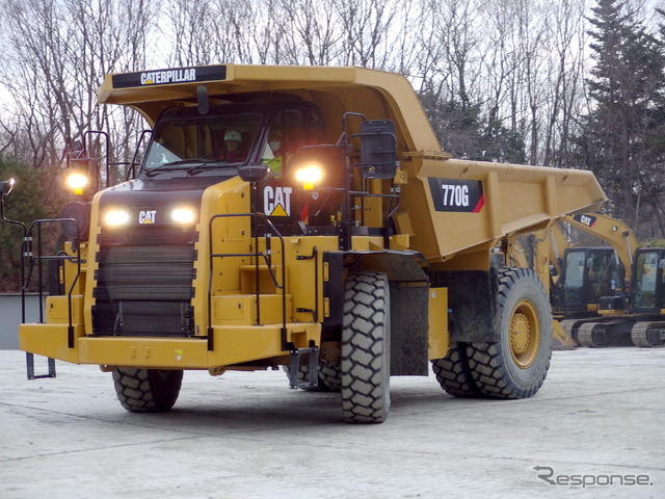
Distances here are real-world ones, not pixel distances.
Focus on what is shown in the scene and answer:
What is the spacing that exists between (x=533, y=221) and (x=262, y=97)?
4091 mm

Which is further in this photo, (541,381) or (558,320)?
(558,320)

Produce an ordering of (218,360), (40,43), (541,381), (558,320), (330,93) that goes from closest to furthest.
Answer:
(218,360) < (330,93) < (541,381) < (558,320) < (40,43)

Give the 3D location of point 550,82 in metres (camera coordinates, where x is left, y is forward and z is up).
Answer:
(-8.41, 43.69, 6.44)

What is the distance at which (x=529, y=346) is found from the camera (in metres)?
12.9

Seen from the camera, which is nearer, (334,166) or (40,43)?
(334,166)

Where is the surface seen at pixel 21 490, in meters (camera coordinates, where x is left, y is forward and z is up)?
(1.89, 6.88, -1.46)

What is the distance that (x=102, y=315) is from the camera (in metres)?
9.77

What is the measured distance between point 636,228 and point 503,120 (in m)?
10.5

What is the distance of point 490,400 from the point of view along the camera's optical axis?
12.2 metres

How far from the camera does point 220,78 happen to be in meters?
9.74

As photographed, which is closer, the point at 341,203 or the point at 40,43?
the point at 341,203

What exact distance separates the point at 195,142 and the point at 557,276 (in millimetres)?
20389

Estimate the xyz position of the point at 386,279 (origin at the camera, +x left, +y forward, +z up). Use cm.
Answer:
(-48, 1009, -26)

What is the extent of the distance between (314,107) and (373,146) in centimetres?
134

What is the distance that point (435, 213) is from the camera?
36.7 ft

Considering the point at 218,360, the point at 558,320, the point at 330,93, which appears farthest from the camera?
the point at 558,320

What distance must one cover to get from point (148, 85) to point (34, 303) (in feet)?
53.2

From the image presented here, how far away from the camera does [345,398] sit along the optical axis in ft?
32.1

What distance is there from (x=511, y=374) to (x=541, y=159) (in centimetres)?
3360

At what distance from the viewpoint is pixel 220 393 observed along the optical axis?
13117mm

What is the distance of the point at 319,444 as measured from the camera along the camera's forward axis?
8.69 meters

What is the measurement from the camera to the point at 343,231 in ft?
32.3
